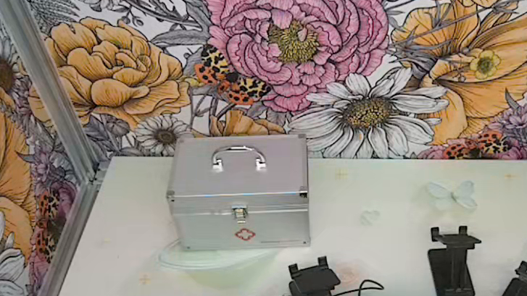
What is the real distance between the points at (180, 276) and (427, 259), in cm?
47.7
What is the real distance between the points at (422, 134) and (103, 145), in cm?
71.9
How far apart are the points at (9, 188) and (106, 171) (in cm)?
28.0
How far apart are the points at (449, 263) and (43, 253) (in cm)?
79.4
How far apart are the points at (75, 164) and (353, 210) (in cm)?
63.4
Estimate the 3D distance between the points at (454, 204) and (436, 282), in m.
0.218
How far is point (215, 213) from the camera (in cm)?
100.1
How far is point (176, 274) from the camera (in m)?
1.054
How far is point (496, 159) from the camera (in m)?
1.289
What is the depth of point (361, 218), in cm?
114.7
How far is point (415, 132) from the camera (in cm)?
121.9
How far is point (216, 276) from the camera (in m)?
1.058
